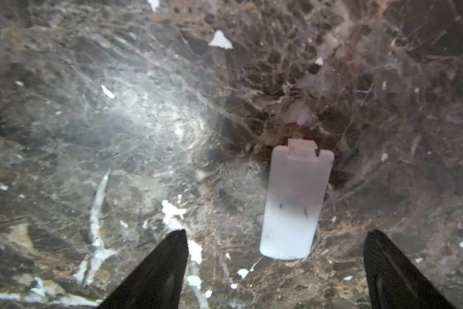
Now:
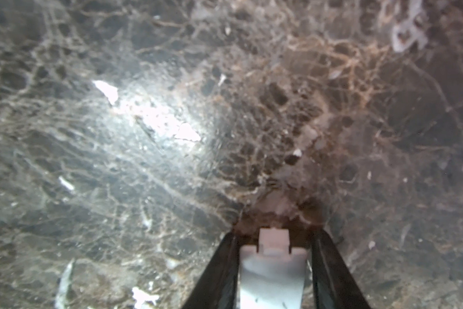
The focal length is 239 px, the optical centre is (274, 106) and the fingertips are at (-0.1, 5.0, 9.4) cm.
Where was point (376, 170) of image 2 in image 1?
[391, 79]
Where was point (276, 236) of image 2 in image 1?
[303, 142]
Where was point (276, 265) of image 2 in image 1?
[304, 167]
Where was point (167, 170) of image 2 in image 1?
[200, 78]
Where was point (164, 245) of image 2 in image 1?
[194, 156]
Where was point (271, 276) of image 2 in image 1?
[298, 179]
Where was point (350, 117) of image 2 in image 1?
[369, 25]
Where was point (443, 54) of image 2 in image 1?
out of view
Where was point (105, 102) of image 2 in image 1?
[148, 9]
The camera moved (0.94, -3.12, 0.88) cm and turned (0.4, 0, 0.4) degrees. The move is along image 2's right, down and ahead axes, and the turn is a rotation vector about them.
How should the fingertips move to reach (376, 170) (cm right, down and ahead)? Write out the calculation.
Same point in image 1: (391, 79)
Lens distortion: small
Without the rotation = (391, 79) rotated by (-0.4, 0, -0.4) degrees = (391, 80)
Shift in y = 80 - 170 = -90 px
Pixels from centre = 80 - 106 = -26 px
Depth = (focal length * move down - pixels from centre * move ahead) / shift = (239 * (-3.12) - (-26) * 0.88) / (-90) = (-745.68 - (-22.88)) / (-90) = -722.8 / (-90) = 8.0 cm
Right of the camera: about 3.5 cm
Down from the camera: about 2.0 cm
From the fingertips = (right, down, depth) - fingertips = (3.5, 2.0, 8.0) - (-0.1, 5.0, 9.4) = (3.6, -3.0, -1.4) cm
Between the fingers? no
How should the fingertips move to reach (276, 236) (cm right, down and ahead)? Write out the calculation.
Same point in image 1: (303, 142)
Lens distortion: small
Without the rotation = (303, 142) rotated by (-0.4, 0, -0.4) degrees = (303, 144)
Shift in y = 144 - 236 = -92 px
Pixels from centre = 144 - 106 = 38 px
Depth = (focal length * move down - pixels from centre * move ahead) / shift = (239 * (-3.12) - 38 * 0.88) / (-92) = (-745.68 - 33.44) / (-92) = -779.12 / (-92) = 8.5 cm
Right of the camera: about 0.1 cm
Down from the camera: about 4.3 cm
From the fingertips = (right, down, depth) - fingertips = (0.1, 4.3, 8.5) - (-0.1, 5.0, 9.4) = (0.2, -0.7, -0.9) cm
Between the fingers? maybe
